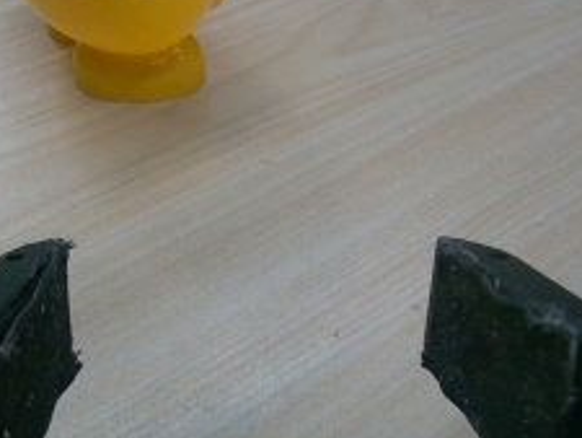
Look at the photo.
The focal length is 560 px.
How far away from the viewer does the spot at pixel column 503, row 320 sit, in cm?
8.3 cm
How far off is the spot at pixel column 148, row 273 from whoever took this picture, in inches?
6.3 in
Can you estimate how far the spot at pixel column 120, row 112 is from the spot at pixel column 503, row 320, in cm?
16.1 cm
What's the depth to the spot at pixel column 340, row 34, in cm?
25.7 cm
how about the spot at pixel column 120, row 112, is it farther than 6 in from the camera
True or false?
True
